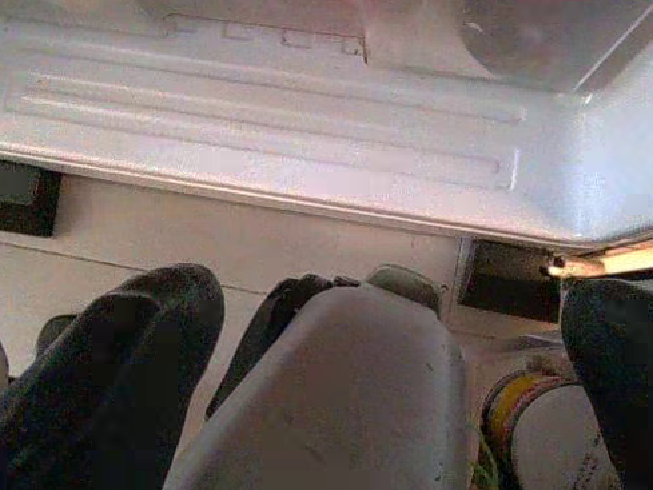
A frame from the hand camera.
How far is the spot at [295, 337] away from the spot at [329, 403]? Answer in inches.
1.1 in

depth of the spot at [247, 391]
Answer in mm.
118 mm

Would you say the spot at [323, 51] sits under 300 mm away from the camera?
No

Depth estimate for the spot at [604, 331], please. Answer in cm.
8.7 cm

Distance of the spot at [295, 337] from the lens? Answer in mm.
140 mm

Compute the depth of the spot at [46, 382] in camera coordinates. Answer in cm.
6.3 cm

